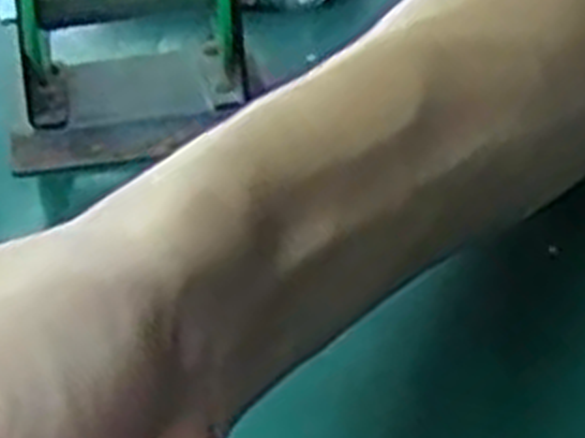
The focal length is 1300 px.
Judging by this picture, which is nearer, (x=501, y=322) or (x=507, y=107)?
(x=507, y=107)

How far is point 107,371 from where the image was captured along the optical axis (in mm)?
182

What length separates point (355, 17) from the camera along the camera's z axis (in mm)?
596

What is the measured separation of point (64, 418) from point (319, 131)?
11.3 cm

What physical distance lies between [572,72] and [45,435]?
21.8 centimetres

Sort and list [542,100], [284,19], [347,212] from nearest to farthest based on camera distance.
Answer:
[347,212]
[542,100]
[284,19]

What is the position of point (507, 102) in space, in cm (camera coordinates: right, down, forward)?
(5.3, -2.9, 32.3)

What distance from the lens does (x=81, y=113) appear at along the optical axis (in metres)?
0.466

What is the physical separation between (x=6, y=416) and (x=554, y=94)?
211 mm

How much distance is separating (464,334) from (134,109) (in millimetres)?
169

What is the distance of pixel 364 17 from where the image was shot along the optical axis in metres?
0.598

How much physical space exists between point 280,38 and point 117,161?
0.134 meters

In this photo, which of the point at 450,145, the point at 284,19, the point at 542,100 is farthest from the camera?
the point at 284,19

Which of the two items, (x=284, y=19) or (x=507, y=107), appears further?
(x=284, y=19)

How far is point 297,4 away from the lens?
0.571 metres

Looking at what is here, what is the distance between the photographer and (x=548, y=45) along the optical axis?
34.3 cm

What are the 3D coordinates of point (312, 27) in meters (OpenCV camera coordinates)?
(0.009, -0.085, 0.573)

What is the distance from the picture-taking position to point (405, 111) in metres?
0.294

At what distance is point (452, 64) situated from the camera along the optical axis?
315 millimetres

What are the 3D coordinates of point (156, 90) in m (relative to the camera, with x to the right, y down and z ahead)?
(-0.051, -0.048, 0.482)

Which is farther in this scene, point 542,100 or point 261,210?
point 542,100

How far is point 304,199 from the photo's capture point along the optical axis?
0.253 meters

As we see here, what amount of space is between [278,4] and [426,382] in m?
0.274
